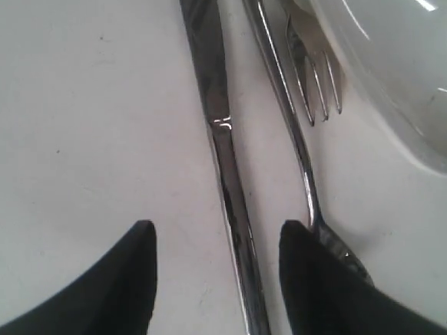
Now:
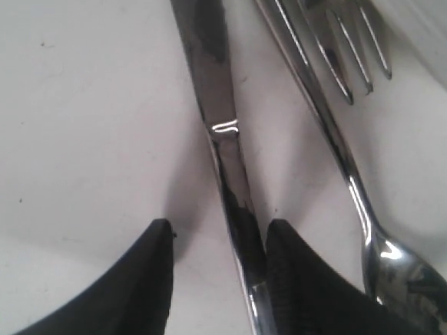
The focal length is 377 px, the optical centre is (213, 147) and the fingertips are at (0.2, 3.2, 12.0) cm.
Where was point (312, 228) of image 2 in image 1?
[275, 210]
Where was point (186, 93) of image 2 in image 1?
[196, 92]
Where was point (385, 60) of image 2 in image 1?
[338, 100]
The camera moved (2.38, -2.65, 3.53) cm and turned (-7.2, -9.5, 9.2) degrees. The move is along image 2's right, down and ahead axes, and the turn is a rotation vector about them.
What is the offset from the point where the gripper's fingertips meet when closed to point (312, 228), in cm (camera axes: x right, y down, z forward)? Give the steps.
In image 1: (275, 210)
Lens distortion: small
Without the rotation = (275, 210) rotated by (7.2, 9.5, -9.2) degrees = (346, 148)
Shift in y = 148 - 228 = -80 px
Pixels from centre = 148 - 147 = 1 px
Depth = (focal length * move down - pixels from centre * move ahead) / shift = (377 * (-2.65) - 1 * 3.53) / (-80) = (-999.05 - 3.53) / (-80) = -1002.58 / (-80) = 12.5 cm
Right of the camera = (x - centre x) * depth / focal length = (312 - 213) * 12.5 / 377 = 3.3 cm
Down from the camera = (y - centre y) * depth / focal length = (228 - 147) * 12.5 / 377 = 2.7 cm
From the fingertips = (right, down, depth) - fingertips = (3.3, 2.7, 12.5) - (0.2, 3.2, 12.0) = (3.1, -0.5, 0.5) cm
If I closed now, would that point be between the fingertips? maybe
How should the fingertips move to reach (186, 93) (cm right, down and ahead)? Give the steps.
In image 1: (196, 92)
Lens distortion: small
Without the rotation = (196, 92) rotated by (7.2, 9.5, -9.2) degrees = (246, 41)
Shift in x = 246 - 186 = 60 px
Pixels from centre = 246 - 213 = 33 px
Depth = (focal length * move right - pixels from centre * move ahead) / shift = (377 * 2.38 - 33 * 3.53) / 60 = (897.26 - 116.49) / 60 = 780.77 / 60 = 13.0 cm
Right of the camera = (x - centre x) * depth / focal length = (186 - 213) * 13.0 / 377 = -0.9 cm
Down from the camera = (y - centre y) * depth / focal length = (93 - 147) * 13.0 / 377 = -1.9 cm
From the fingertips = (right, down, depth) - fingertips = (-0.9, -1.9, 13.0) - (0.2, 3.2, 12.0) = (-1.1, -5.1, 1.0) cm
If I closed now, would that point be between the fingertips? no
